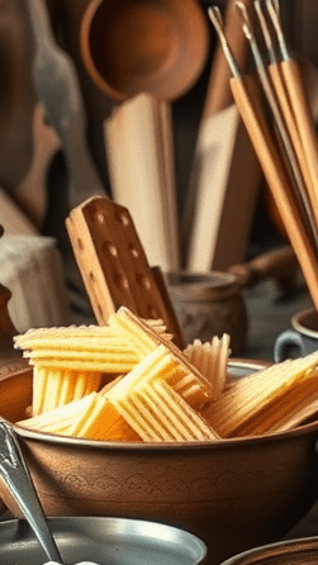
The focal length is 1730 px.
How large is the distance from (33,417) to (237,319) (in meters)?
0.65

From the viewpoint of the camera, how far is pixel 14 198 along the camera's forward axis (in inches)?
109

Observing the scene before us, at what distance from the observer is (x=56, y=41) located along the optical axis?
108 inches

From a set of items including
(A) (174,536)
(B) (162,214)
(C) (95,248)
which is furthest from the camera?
(B) (162,214)

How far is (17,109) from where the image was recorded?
278 centimetres

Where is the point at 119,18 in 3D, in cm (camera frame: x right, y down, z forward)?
(-6, -43, 279)

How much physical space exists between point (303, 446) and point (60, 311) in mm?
940

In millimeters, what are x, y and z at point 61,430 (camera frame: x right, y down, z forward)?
(-69, 104, 1230)

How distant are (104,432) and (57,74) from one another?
1572mm

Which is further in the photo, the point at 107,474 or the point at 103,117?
the point at 103,117

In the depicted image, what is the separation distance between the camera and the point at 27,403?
1.37m

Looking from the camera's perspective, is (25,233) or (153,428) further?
(25,233)

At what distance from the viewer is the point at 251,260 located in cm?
281

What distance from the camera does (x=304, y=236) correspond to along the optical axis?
5.05 ft

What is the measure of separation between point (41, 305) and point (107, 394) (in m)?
0.92

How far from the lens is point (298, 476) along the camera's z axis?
1.27 m

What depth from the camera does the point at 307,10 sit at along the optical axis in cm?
290

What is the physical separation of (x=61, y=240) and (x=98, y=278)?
136cm

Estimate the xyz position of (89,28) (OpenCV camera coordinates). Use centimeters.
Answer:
(-11, -40, 274)

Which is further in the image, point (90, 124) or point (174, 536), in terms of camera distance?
point (90, 124)

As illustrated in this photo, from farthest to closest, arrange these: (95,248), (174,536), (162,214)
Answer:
1. (162,214)
2. (95,248)
3. (174,536)

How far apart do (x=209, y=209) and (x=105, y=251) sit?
1.22m

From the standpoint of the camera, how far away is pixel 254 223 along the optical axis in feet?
9.51
